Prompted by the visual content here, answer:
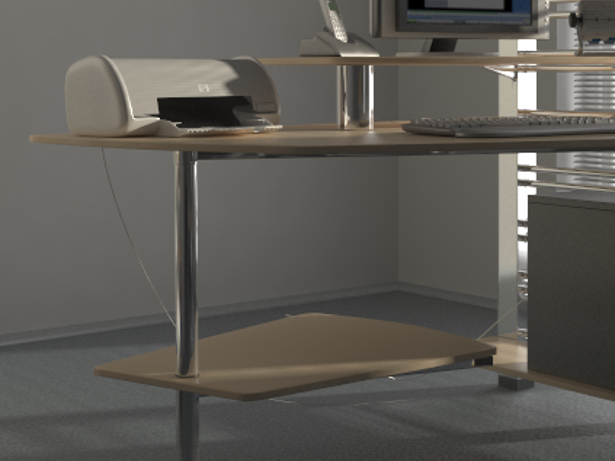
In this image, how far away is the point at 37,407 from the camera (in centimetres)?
334

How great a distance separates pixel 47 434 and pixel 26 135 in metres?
1.29

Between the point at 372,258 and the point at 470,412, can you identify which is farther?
the point at 372,258

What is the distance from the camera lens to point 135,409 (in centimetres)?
333

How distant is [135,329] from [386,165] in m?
1.27

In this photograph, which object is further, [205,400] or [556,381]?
[205,400]

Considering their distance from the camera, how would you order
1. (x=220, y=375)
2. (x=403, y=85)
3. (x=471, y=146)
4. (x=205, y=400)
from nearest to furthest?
(x=471, y=146) → (x=220, y=375) → (x=205, y=400) → (x=403, y=85)

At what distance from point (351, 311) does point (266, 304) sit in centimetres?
31

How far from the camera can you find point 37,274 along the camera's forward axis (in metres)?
4.16

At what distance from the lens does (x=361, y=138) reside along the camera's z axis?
2.40m

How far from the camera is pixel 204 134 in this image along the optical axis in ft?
8.23

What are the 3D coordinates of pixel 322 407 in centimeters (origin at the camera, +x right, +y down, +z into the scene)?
(4, 45, 335)

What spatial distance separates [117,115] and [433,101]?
261cm

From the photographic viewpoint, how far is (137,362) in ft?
8.50

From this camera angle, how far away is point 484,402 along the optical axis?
341 cm

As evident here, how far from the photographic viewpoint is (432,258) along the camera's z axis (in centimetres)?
498

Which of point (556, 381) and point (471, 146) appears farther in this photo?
point (556, 381)

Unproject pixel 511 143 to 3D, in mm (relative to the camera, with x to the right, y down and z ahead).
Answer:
(364, -157, 2321)

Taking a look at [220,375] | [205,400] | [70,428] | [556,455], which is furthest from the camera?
[205,400]

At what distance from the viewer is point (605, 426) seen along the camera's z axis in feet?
10.5

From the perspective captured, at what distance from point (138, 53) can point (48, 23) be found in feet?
1.14

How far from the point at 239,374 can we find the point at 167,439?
2.08 ft

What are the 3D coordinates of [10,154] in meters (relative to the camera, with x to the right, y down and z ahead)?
(-0.94, -0.24, 4.06)
